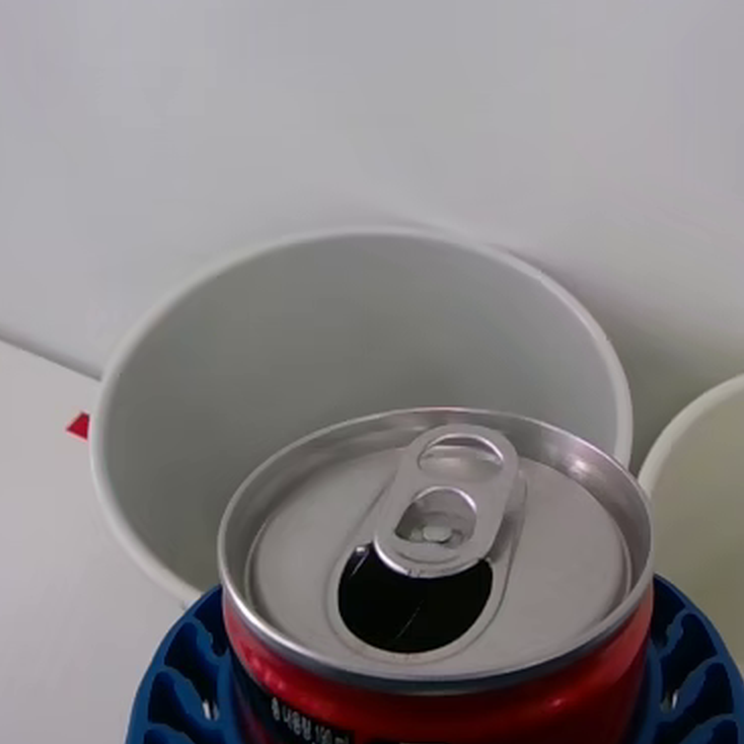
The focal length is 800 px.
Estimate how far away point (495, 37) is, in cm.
32.2
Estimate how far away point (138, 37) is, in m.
0.389
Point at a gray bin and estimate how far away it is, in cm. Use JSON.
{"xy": [303, 369], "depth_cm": 40.7}
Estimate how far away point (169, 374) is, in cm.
36.0
